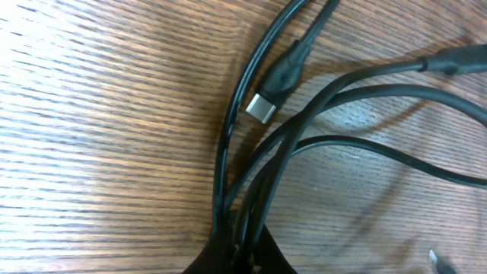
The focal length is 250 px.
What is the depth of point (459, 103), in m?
0.115
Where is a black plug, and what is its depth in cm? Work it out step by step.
Position in the image: (279, 82)
Opposite edges: (252, 115), (308, 45)
Span in the image = √((308 − 252)² + (115 − 45)²) = 90 px
Physical span ≈ 3.0 cm
Depth = focal length × physical span / span in the image = 250 × 3.0 / 90 = 8.3 cm
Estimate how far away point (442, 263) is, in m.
0.159
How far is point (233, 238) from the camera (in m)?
0.075
